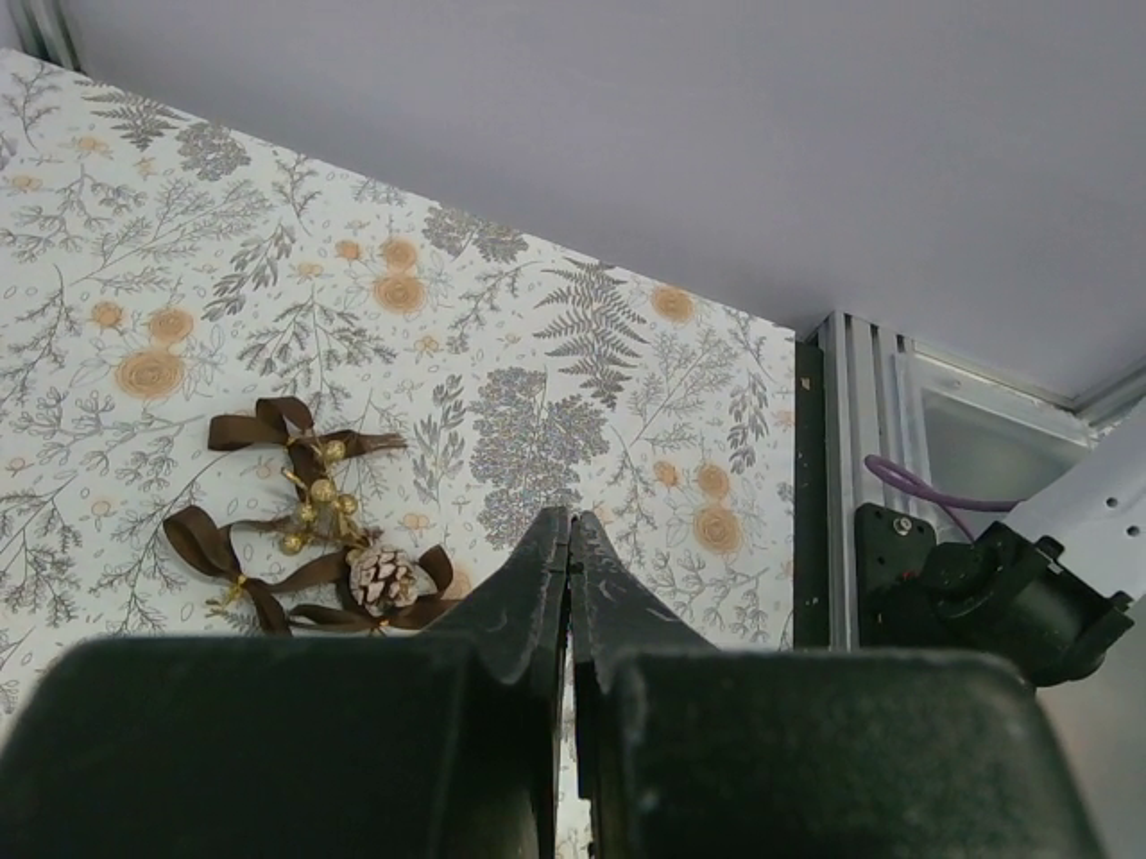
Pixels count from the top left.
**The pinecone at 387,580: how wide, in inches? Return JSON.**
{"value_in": 1.5}

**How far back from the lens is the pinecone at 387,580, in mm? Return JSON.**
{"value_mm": 394}

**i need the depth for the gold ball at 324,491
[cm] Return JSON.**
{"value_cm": 40.9}

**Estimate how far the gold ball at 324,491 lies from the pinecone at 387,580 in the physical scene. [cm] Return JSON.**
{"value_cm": 6.6}

